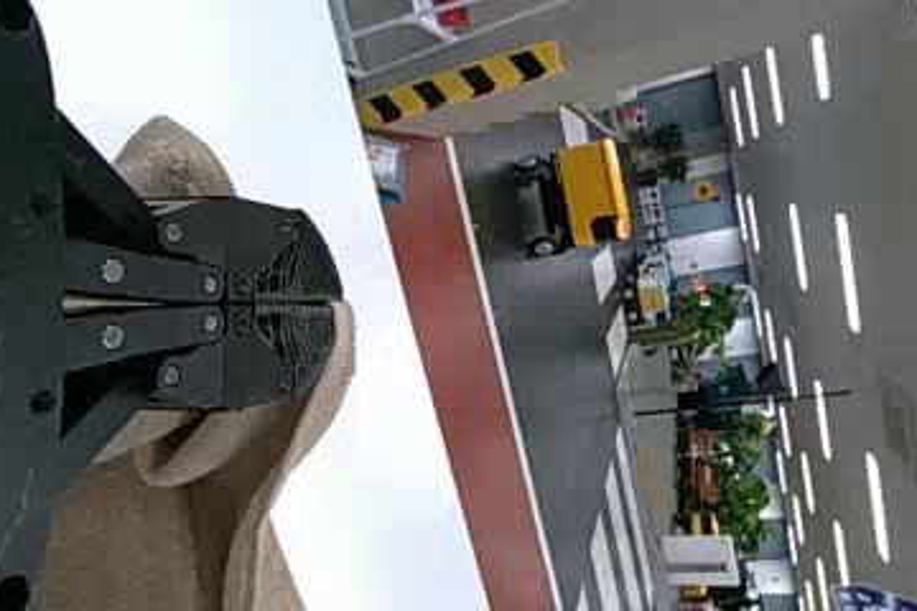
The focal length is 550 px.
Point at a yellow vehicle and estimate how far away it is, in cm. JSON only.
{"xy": [579, 174], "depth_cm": 393.1}
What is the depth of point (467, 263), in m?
2.956
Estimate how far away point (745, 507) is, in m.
9.740
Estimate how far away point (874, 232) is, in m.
4.799
